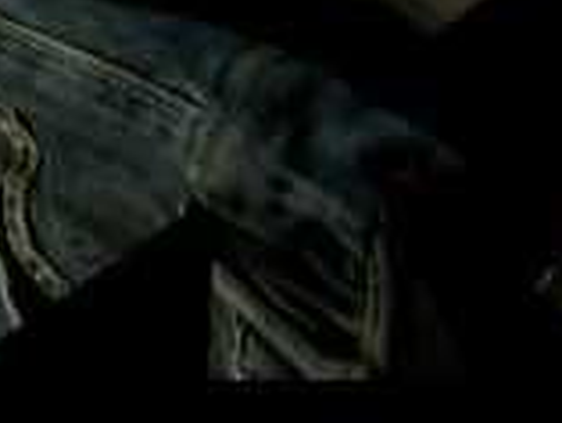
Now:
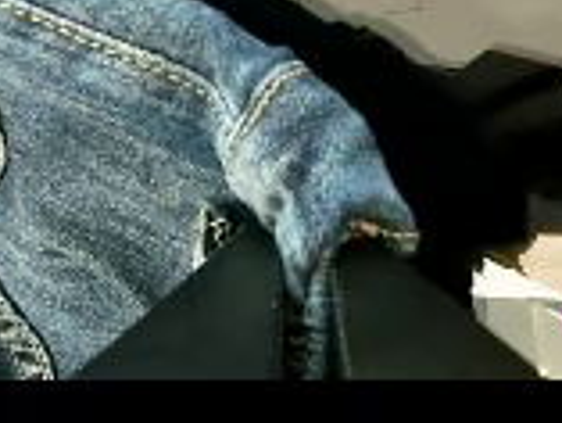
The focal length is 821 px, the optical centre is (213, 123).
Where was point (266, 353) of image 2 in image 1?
on the gripper
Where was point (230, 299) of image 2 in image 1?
on the gripper
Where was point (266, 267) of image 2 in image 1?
on the gripper
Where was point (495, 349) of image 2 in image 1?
on the gripper
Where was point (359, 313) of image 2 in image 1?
on the gripper
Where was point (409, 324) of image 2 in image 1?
on the gripper
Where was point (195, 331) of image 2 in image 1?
on the gripper
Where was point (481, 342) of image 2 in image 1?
on the gripper
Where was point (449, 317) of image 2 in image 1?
on the gripper
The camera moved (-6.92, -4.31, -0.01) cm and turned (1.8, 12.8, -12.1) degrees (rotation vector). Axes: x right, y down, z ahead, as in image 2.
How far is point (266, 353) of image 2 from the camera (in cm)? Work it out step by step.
Match in image 1: it moves with the camera, so can't triangulate
Depth: about 10.2 cm
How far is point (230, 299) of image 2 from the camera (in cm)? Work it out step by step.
Match in image 1: it moves with the camera, so can't triangulate
Depth: about 11.7 cm
